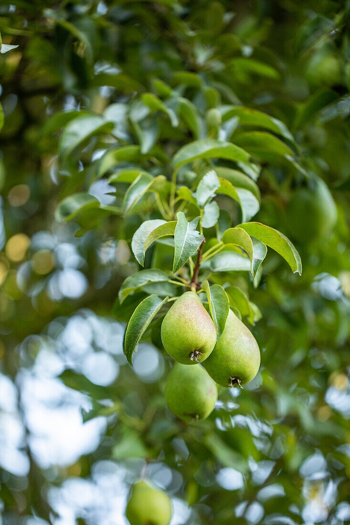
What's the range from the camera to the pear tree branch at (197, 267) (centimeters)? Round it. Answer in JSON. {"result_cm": 69}
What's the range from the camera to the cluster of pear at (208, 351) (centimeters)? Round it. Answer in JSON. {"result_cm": 59}
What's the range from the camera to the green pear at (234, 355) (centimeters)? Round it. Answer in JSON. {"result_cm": 61}
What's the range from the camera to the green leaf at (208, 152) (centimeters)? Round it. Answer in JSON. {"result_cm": 77}
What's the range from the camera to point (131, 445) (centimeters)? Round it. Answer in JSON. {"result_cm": 101}
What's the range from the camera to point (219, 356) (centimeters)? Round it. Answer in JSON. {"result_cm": 61}
